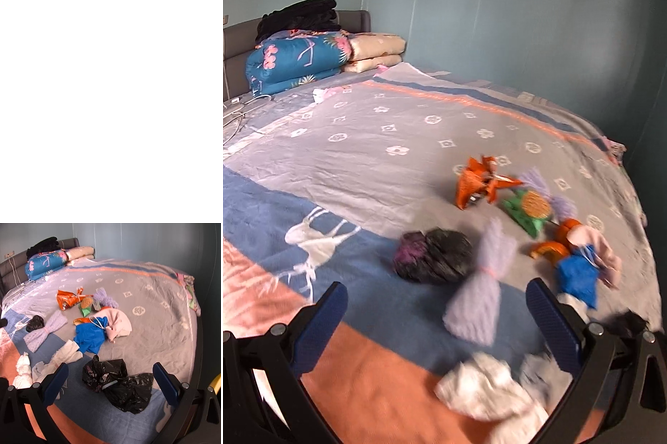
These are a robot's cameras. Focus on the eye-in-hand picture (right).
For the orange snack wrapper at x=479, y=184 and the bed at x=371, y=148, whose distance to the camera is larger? bed
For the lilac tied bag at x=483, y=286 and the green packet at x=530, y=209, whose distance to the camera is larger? green packet
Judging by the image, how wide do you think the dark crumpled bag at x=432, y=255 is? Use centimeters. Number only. 8.0
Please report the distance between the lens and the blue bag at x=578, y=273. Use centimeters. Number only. 24.0
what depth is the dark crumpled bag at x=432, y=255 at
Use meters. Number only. 0.217
